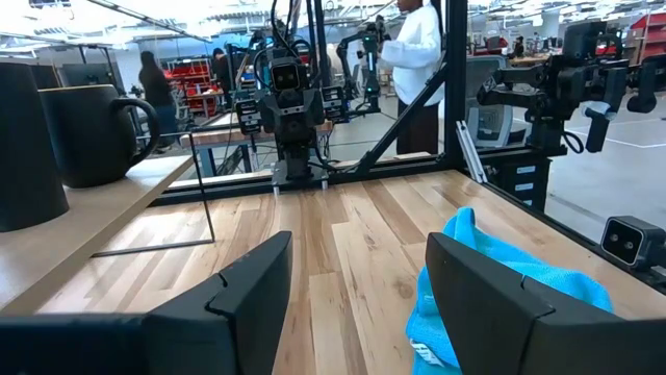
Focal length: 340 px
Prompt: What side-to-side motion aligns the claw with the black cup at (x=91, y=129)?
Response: left by 28.0 centimeters

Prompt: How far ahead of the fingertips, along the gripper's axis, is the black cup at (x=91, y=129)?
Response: around 27.0 centimeters

